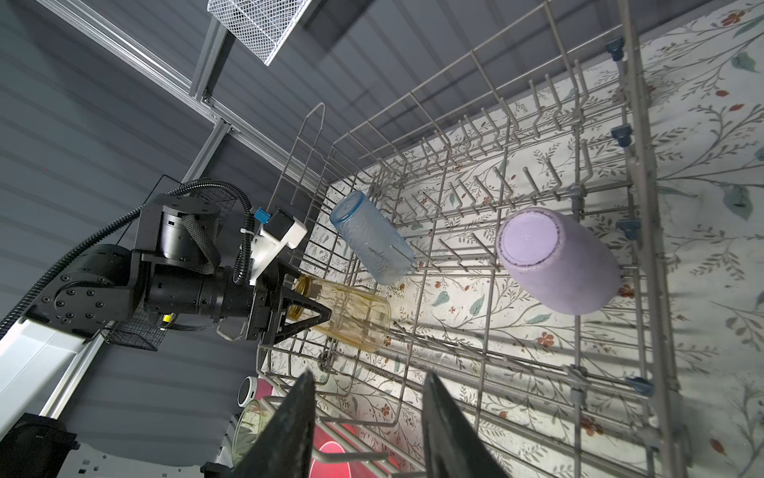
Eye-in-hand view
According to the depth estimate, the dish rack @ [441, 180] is 54.6 cm from the camera.
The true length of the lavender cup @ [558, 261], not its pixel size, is 11.5 cm.
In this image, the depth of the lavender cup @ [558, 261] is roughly 19.7 cm.
